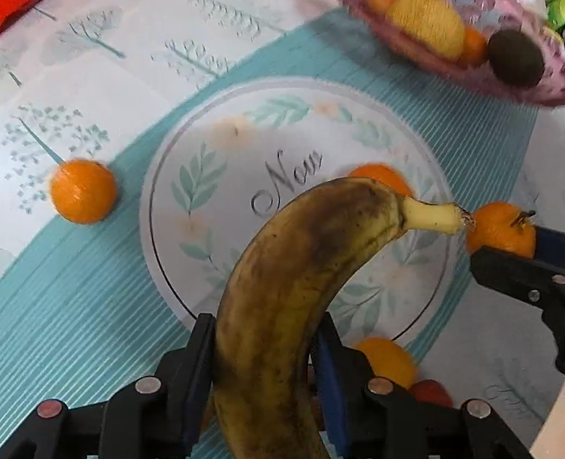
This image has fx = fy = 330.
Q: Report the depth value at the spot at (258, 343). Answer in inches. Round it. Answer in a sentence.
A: The camera is separated from the spot at (258, 343) by 4 inches.
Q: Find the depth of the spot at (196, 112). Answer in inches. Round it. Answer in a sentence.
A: The spot at (196, 112) appears at a camera distance of 9 inches.
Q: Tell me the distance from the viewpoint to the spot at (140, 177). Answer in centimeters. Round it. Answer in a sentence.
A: Looking through the camera, the spot at (140, 177) is about 20 centimeters away.
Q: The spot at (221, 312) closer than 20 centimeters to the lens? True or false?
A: true
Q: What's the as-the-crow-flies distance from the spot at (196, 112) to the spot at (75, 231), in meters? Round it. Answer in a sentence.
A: The estimated distance from the spot at (75, 231) to the spot at (196, 112) is 0.12 meters.
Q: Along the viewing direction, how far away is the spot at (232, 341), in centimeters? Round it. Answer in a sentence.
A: Along the camera's viewing axis, the spot at (232, 341) is 10 centimeters out.
